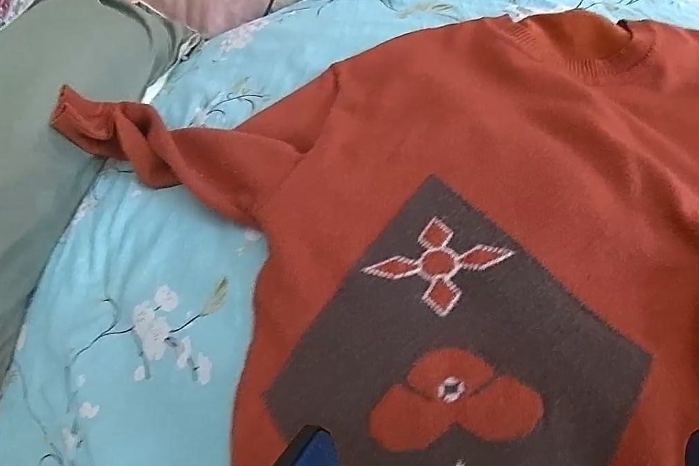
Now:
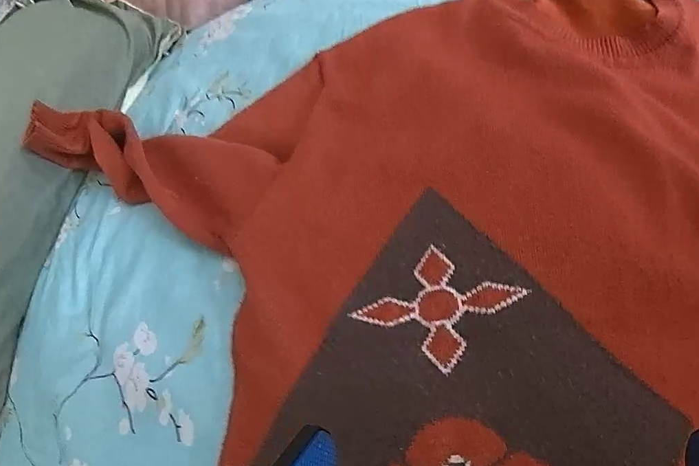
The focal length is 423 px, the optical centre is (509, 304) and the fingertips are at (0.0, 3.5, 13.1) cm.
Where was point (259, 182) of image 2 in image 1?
[281, 167]
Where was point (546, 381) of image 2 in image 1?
[528, 321]
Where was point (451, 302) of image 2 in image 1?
[449, 261]
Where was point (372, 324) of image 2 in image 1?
[381, 277]
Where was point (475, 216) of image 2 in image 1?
[470, 196]
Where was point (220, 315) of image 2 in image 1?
[243, 275]
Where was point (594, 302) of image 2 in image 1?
[569, 262]
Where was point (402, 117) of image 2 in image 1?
[408, 119]
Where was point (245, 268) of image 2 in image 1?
[268, 236]
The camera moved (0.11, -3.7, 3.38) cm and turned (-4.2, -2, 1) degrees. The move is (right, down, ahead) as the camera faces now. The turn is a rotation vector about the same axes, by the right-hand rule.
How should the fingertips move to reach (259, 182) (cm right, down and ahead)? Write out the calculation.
Match in image 1: (281, 167)
Lens distortion: too large to triangulate
Depth by eye ≈ 21.2 cm
Right of the camera ≈ -14.8 cm
Down from the camera ≈ -7.2 cm
From the fingertips = (right, down, depth) - fingertips = (-14.8, -7.2, 21.2) - (0.0, 3.5, 13.1) = (-14.8, -10.7, 8.1) cm
Between the fingers? no
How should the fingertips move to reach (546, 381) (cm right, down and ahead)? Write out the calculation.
Match in image 1: (528, 321)
Lens distortion: small
Corrected for the turn = (528, 321) rotated by (4.2, 2, -1) degrees = (543, 290)
Disparity in y = 290 - 381 = -91 px
Pixels from centre = 290 - 304 = -14 px
Depth = (focal length × move down - pixels from centre × move ahead) / disparity = (423 × (-3.7) - (-14) × 3.38) / (-91) = (-1565.1 - (-47.32)) / (-91) = -1517.78 / (-91) = 16.7 cm
Right of the camera = (x - centre x) × depth / focal length = (546 - 509) × 16.7 / 423 = 1.5 cm
Down from the camera = (y - centre y) × depth / focal length = (381 - 304) × 16.7 / 423 = 3.0 cm
From the fingertips = (right, down, depth) - fingertips = (1.5, 3.0, 16.7) - (0.0, 3.5, 13.1) = (1.5, -0.5, 3.6) cm
Between the fingers? no
